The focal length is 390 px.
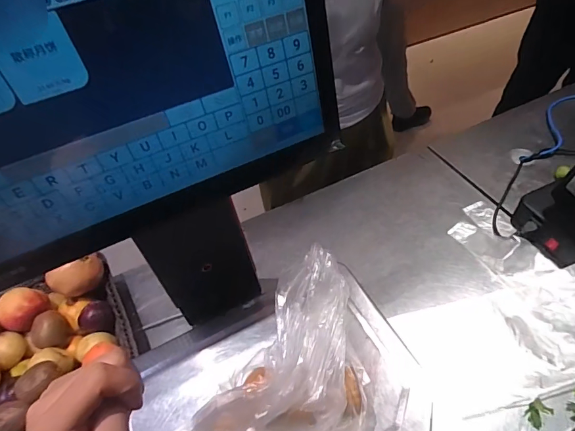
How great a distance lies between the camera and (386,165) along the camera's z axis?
0.93m

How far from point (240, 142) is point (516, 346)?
54.3 cm

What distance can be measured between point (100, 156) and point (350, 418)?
349 mm

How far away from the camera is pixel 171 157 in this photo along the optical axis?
37.1cm

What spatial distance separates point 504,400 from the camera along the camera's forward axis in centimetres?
55.3

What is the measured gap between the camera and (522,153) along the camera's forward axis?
90.3 centimetres

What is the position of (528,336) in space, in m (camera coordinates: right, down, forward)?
(0.387, 0.194, 0.611)

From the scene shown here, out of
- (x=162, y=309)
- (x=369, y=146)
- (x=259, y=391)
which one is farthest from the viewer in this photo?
(x=369, y=146)

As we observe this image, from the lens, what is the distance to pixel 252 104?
1.228 feet

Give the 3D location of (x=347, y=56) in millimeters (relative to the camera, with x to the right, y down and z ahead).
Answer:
(119, -316, 773)

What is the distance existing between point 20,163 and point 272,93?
22.1cm

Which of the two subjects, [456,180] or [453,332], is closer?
[453,332]

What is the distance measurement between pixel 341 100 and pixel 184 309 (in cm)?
51.2

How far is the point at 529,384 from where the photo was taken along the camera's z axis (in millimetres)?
564

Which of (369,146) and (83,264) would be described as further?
(369,146)

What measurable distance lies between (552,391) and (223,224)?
1.732 feet

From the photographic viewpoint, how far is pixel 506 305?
0.65 m

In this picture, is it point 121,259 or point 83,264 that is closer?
point 83,264

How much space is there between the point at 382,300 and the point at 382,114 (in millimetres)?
516

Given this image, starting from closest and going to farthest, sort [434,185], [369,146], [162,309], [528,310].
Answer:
1. [528,310]
2. [162,309]
3. [434,185]
4. [369,146]

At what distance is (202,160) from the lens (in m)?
0.39

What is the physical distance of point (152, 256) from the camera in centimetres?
52.4

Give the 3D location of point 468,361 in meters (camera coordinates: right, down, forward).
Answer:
(0.286, 0.229, 0.605)
